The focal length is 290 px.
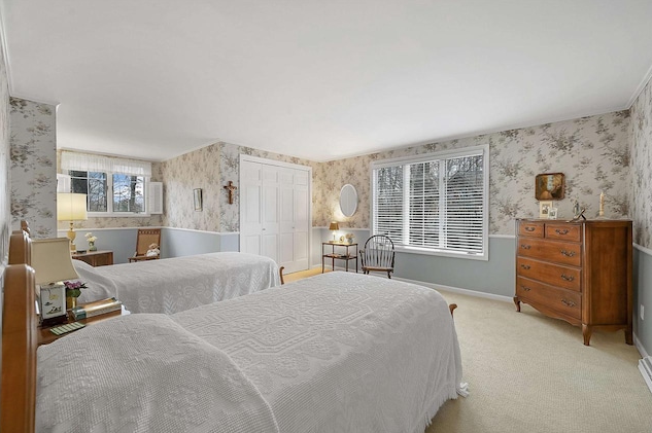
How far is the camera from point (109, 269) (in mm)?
2832

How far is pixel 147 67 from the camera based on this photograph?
2.38 metres

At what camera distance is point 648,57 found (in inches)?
88.6

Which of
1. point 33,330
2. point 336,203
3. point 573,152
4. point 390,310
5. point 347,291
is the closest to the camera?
point 33,330

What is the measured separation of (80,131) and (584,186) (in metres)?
6.88

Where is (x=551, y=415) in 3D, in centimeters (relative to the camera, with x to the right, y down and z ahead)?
(144, 127, 183)

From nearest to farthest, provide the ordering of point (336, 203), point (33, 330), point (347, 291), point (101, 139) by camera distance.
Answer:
point (33, 330), point (347, 291), point (101, 139), point (336, 203)

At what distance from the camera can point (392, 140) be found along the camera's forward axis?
4.63m

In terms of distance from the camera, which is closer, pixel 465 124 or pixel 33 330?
pixel 33 330

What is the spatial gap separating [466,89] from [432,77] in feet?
1.60

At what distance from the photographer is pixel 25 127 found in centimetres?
300

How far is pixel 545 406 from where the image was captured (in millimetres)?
1902

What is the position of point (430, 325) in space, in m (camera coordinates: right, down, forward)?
(0.61, 0.64, 1.69)

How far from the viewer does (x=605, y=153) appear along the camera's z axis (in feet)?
11.2

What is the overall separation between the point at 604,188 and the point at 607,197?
0.11 metres

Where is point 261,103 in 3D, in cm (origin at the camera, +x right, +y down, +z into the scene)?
(-71, -124, 313)

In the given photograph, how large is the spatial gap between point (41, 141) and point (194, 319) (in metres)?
3.17

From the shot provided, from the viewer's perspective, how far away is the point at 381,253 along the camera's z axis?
16.4ft

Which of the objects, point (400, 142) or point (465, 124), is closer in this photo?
point (465, 124)

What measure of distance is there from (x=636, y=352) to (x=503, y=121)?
2783mm

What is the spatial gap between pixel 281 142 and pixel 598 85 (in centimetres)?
394

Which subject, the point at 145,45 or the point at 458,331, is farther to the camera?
the point at 458,331

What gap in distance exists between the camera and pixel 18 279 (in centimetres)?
62
